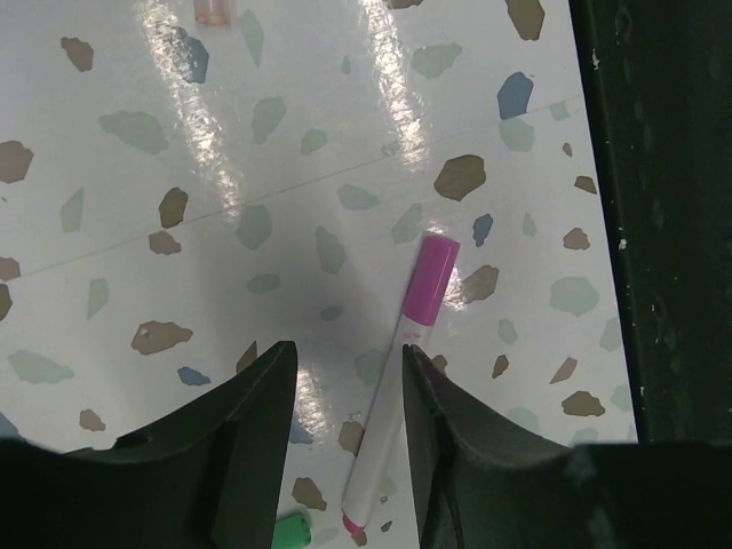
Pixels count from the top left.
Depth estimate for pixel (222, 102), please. about 0.14 metres
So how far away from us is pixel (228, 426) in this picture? about 0.08 metres
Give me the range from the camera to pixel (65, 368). about 0.16 metres
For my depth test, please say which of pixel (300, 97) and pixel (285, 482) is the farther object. pixel (285, 482)
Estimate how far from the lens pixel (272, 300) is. about 0.16 metres
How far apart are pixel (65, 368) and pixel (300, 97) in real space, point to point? about 0.12 metres
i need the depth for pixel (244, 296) about 0.16 metres
